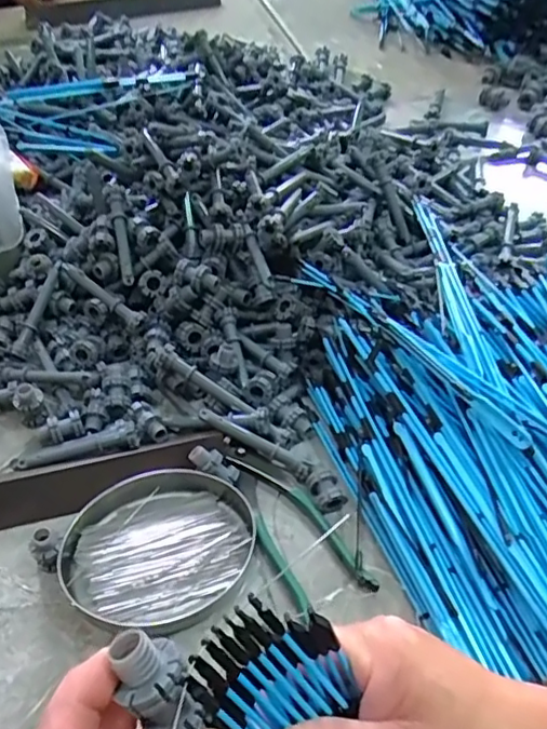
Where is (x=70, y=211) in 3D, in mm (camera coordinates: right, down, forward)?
(-209, -157, 668)

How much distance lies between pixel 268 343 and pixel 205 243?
0.110 m

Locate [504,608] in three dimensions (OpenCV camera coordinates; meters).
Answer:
(0.148, 0.157, 0.412)

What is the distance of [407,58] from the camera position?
107.8 centimetres

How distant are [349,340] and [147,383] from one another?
6.86 inches

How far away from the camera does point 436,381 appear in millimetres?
494

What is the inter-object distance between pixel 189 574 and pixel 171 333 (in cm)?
22.8

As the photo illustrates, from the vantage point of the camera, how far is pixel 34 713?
37.5cm

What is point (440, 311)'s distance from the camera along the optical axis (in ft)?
1.827

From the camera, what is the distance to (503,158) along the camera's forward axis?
2.785ft

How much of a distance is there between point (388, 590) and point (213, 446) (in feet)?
0.553

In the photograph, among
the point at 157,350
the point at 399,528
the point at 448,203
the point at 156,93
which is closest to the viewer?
the point at 399,528

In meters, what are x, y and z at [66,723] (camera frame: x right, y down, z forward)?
(-0.059, 0.102, 0.172)

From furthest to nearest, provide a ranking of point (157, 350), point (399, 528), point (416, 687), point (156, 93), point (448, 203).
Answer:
point (156, 93)
point (448, 203)
point (157, 350)
point (399, 528)
point (416, 687)

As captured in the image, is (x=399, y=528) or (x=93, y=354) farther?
(x=93, y=354)

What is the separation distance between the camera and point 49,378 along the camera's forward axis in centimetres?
54.7

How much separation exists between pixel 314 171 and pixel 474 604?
1.450 ft

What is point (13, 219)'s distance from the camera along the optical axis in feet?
2.167

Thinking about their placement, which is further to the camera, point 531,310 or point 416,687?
point 531,310

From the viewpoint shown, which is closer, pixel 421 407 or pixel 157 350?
pixel 421 407

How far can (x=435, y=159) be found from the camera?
2.655 feet

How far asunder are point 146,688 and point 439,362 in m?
0.368

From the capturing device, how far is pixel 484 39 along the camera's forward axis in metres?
1.067
